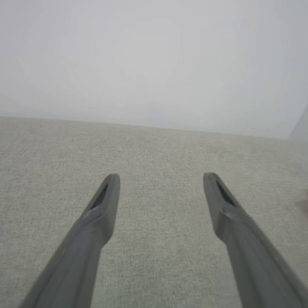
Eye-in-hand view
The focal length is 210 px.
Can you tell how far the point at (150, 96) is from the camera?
56.3 centimetres
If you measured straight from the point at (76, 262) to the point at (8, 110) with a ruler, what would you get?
56.6 centimetres
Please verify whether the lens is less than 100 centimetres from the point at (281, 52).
yes
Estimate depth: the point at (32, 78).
48.2 centimetres
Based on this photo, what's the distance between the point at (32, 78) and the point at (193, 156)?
40.7 centimetres
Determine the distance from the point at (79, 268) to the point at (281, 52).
70.7 centimetres
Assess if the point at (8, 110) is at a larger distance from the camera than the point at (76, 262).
yes
